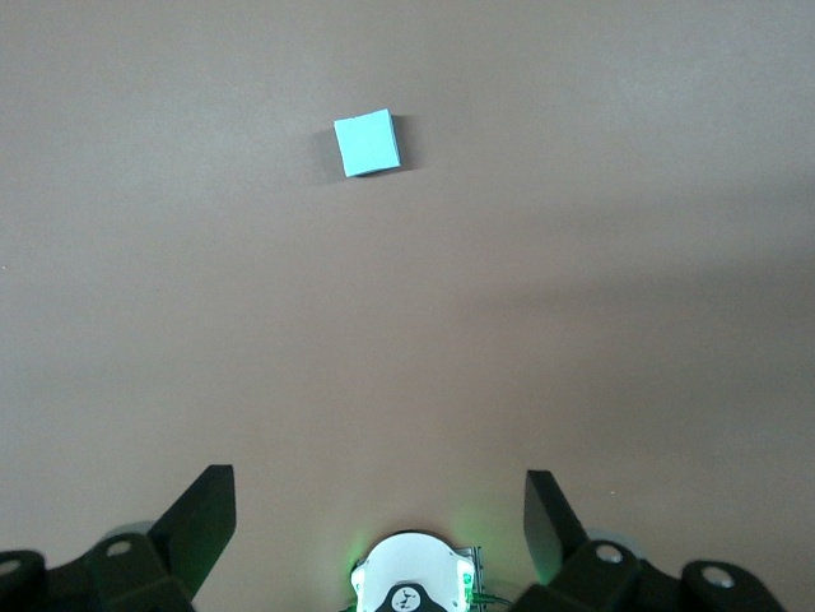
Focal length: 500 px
lateral correction for the sky-blue block - left 1.5 inches
the sky-blue block approach-axis distance ahead of gripper - 15.1 inches
Up/down (gripper camera) from the gripper axis to the sky-blue block - up
